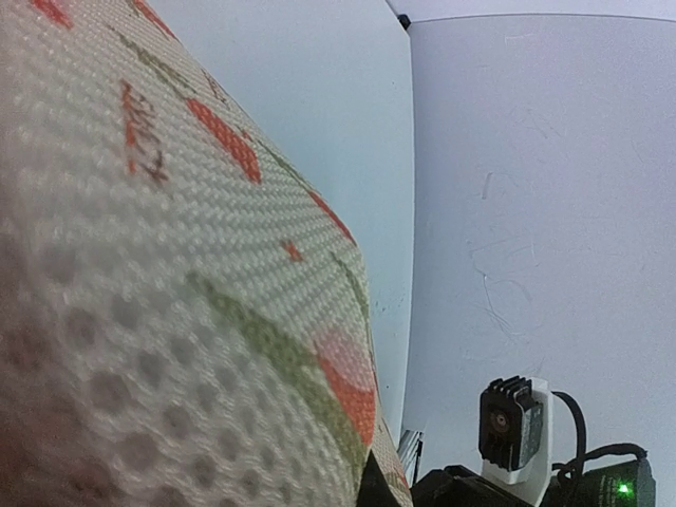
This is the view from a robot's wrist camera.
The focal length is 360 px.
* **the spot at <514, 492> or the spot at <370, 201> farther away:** spot at <370, 201>
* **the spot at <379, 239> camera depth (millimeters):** 397
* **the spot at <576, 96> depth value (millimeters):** 437
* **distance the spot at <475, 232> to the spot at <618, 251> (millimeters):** 236
